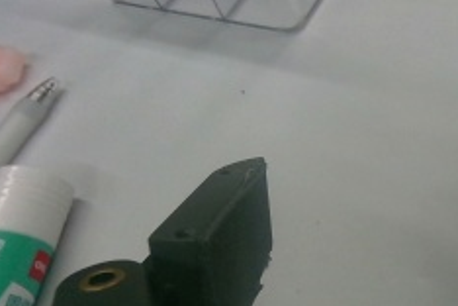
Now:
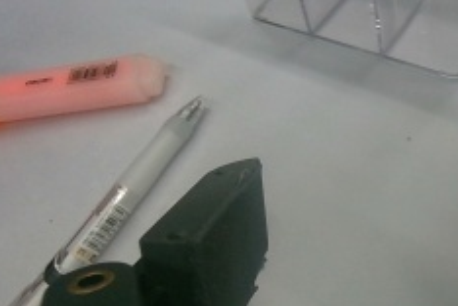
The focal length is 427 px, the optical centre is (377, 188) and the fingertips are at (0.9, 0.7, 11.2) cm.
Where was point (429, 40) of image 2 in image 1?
[268, 0]
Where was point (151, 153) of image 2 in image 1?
[1, 135]
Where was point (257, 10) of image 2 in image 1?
out of view
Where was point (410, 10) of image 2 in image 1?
out of view
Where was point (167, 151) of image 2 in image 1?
[20, 132]
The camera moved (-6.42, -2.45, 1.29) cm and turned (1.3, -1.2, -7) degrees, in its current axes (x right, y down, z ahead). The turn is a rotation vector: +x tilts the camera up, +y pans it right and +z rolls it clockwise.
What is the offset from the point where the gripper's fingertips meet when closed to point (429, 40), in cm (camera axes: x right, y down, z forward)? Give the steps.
Match in image 1: (268, 0)
Lens distortion: small
With the camera's turn undone = (268, 0) rotated by (-1.3, 1.2, 7) degrees = (301, 1)
Parallax in x = 301 - 429 = -128 px
Pixels from centre = 301 - 377 = -76 px
Depth = (focal length * move right - pixels from centre * move ahead) / parallax = (427 * (-6.42) - (-76) * 1.29) / (-128) = (-2741.34 - (-98.04)) / (-128) = -2643.3 / (-128) = 20.7 cm
Right of the camera = (x - centre x) * depth / focal length = (429 - 377) * 20.7 / 427 = 2.5 cm
Down from the camera = (y - centre y) * depth / focal length = (40 - 188) * 20.7 / 427 = -7.2 cm
From the fingertips = (right, down, depth) - fingertips = (2.5, -7.2, 20.7) - (0.9, 0.7, 11.2) = (1.6, -7.9, 9.5) cm
Would the fingertips close on that exact spot? no
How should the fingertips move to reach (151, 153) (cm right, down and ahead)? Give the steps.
Match in image 1: (1, 135)
Lens distortion: small
With the camera's turn undone = (1, 135) rotated by (-1.3, 1.2, 7) degrees = (26, 102)
Parallax in x = 26 - 151 = -125 px
Pixels from centre = 26 - 377 = -351 px
Depth = (focal length * move right - pixels from centre * move ahead) / parallax = (427 * (-6.42) - (-351) * 1.29) / (-125) = (-2741.34 - (-452.79)) / (-125) = -2288.55 / (-125) = 18.3 cm
Right of the camera = (x - centre x) * depth / focal length = (151 - 377) * 18.3 / 427 = -9.7 cm
Down from the camera = (y - centre y) * depth / focal length = (153 - 188) * 18.3 / 427 = -1.5 cm
From the fingertips = (right, down, depth) - fingertips = (-9.7, -1.5, 18.3) - (0.9, 0.7, 11.2) = (-10.6, -2.2, 7.1) cm
Would the fingertips close on that exact spot? no
